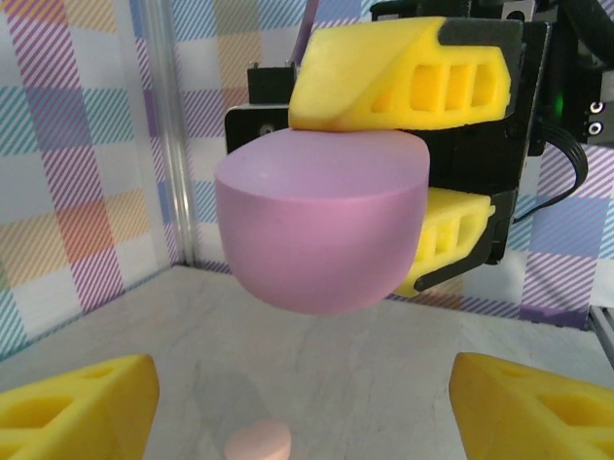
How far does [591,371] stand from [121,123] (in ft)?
2.546

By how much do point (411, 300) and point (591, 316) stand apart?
0.852 feet

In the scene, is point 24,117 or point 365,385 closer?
point 365,385

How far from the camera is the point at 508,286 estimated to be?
2.005 feet

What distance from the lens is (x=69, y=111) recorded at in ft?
1.895

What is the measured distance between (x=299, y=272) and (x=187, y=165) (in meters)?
0.773

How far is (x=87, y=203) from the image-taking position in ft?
2.023

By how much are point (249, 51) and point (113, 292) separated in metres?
0.492

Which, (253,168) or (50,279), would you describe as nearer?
(253,168)

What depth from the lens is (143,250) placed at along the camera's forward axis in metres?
0.737

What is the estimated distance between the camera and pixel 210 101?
0.724 m

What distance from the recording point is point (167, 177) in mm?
773

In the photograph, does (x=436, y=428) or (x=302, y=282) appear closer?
(x=302, y=282)

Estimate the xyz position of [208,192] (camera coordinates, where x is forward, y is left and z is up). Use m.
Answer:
(0.788, 0.203, 0.078)

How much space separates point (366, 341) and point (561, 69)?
0.389 meters

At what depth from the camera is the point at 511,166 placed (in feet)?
0.437

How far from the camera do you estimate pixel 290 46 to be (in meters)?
0.635

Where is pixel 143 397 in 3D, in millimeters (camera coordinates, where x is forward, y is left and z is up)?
(89, 39, -40)

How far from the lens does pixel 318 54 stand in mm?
91

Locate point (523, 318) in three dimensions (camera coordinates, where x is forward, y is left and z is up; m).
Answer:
(0.615, -0.347, -0.142)

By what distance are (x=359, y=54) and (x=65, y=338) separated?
60.3 centimetres

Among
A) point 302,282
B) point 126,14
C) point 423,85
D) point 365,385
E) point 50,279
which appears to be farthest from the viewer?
point 126,14

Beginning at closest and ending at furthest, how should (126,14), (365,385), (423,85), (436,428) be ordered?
(423,85)
(436,428)
(365,385)
(126,14)
